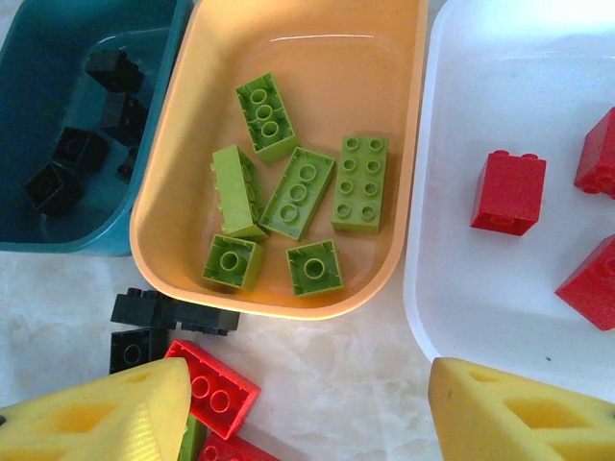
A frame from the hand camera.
Which way should the wrist camera pan, left or right, to bring the dark teal tub at 38,38 to the middle of the image? left
Suppose the photo fades out column by column, beginning on the left. Is the white tub at 461,279 gone before the middle of the picture? no
Which edge of the photo, left or right, is the white tub at 461,279 farther from? left
If this image were displayed normally, would the part of the dark teal tub at 38,38 show up on the left or right half? left
